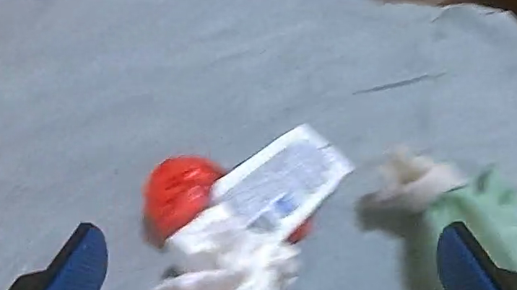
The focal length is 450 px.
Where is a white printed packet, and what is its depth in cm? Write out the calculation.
Position in the image: (284, 184)
Endpoints: (252, 155), (314, 213)
Apparent size = √((314 - 252)² + (213 - 155)²) = 85 px
True size ≈ 4.8 cm
Depth = focal length × true size / apparent size = 450 × 4.8 / 85 = 25.4 cm
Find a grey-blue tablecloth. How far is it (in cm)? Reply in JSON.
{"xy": [53, 108], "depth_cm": 35.3}
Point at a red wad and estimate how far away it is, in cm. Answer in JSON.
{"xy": [177, 191], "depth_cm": 22.7}
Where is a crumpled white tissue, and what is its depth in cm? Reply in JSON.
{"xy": [227, 281], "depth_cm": 16.9}
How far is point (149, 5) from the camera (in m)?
0.519
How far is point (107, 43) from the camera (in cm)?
44.6
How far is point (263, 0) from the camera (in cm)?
52.7
